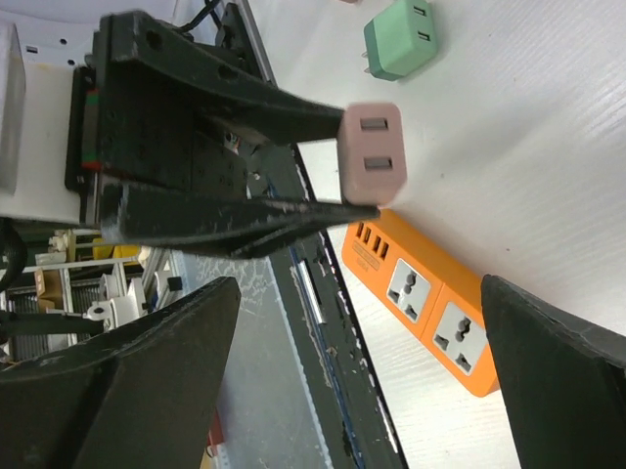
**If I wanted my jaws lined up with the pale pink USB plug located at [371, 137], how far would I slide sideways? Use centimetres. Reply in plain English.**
Taken left-right from the claw, the pale pink USB plug located at [371, 137] is located 0.6 cm to the right.

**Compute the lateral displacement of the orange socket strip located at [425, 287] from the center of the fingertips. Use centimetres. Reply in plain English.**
The off-center distance of the orange socket strip located at [425, 287] from the gripper centerline is 4.3 cm to the right.

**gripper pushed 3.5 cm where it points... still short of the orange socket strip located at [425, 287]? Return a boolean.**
true

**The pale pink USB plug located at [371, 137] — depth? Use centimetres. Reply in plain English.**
The z-distance from the camera to the pale pink USB plug located at [371, 137] is 18.6 cm.

